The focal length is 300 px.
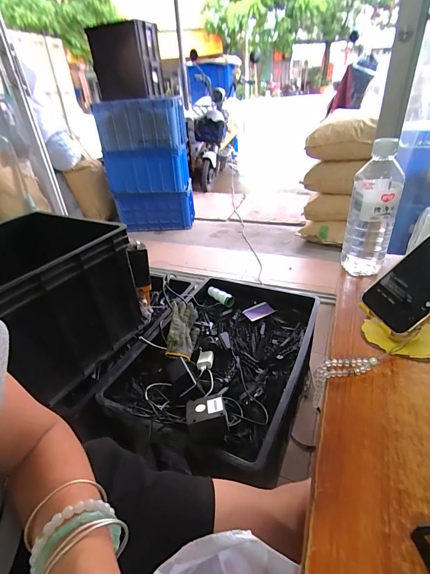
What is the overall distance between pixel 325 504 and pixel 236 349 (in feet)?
2.13

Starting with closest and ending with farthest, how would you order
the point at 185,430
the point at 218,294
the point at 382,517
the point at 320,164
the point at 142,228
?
the point at 382,517
the point at 185,430
the point at 218,294
the point at 320,164
the point at 142,228

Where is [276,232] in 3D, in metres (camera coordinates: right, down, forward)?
(0.479, -0.422, 2.340)

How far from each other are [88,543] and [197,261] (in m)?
1.71

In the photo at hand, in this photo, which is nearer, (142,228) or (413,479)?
(413,479)

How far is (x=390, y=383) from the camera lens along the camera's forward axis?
1.122 feet

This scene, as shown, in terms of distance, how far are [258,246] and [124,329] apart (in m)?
1.43

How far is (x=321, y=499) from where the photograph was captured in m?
0.25

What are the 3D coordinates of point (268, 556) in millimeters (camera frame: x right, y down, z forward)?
(50, 253, 284)

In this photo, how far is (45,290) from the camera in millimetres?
618

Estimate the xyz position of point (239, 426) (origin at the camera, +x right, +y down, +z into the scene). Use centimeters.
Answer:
(5.4, 30.6, 66.4)

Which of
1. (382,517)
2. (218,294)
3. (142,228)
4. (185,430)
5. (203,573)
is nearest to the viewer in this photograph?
(382,517)

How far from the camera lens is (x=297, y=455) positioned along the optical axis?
2.861 ft

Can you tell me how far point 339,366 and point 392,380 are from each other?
57mm

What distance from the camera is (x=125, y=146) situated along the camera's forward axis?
7.075 feet

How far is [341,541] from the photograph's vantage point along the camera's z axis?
22.5 cm

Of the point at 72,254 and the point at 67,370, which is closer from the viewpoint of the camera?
the point at 72,254

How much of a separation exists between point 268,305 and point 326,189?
47.20 inches

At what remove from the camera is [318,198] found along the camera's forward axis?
1.94m

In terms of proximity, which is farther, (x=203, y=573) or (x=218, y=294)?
(x=218, y=294)

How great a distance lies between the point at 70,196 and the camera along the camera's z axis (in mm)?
2584

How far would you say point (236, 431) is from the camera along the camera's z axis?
659 mm

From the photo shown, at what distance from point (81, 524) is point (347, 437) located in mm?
236
